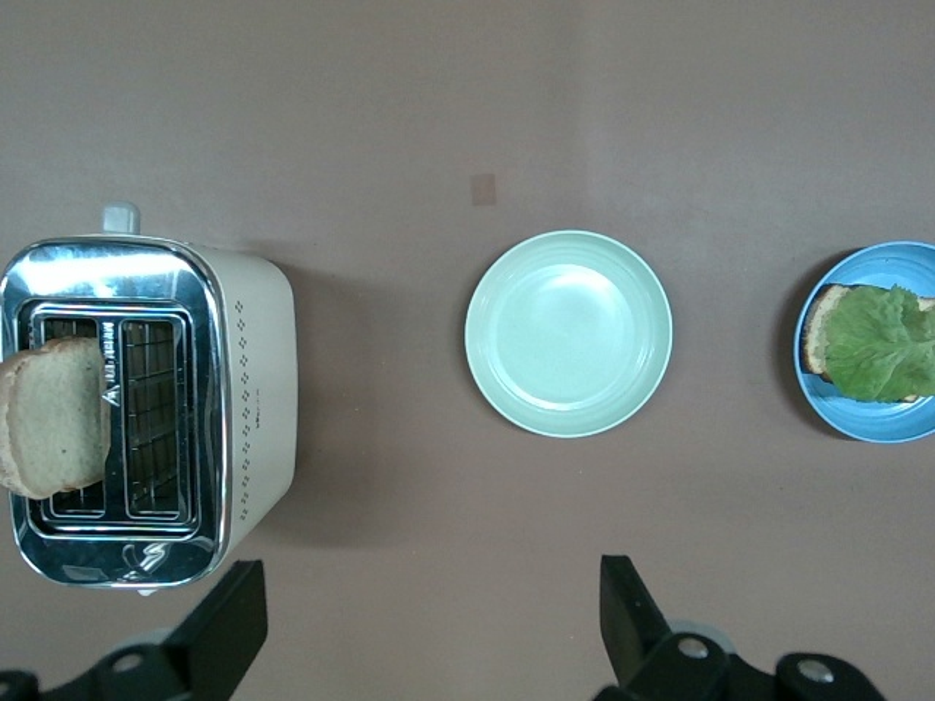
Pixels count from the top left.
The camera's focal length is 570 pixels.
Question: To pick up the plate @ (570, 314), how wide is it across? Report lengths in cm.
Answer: 20.0

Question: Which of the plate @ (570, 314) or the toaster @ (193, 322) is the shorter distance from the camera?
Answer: toaster

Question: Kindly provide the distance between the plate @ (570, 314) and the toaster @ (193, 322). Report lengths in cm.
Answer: 33.6

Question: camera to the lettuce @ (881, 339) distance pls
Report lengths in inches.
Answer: 20.9

